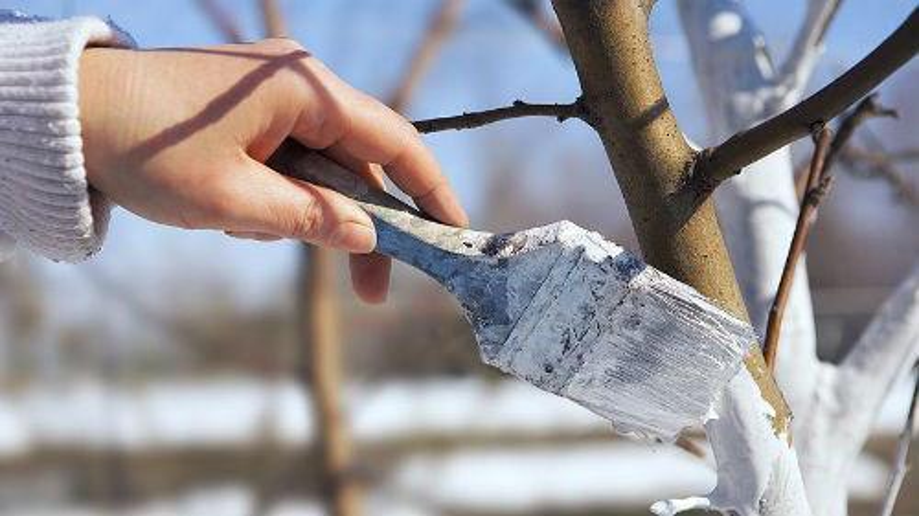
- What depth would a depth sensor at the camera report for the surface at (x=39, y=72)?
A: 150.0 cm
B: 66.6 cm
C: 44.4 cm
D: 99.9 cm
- B
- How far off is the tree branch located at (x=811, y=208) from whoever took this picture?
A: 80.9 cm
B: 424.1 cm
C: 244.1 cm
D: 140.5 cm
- A
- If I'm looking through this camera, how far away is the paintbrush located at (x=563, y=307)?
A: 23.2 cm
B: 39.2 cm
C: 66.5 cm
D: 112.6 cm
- C
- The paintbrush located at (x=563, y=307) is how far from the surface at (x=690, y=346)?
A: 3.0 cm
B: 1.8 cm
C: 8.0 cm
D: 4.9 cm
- D
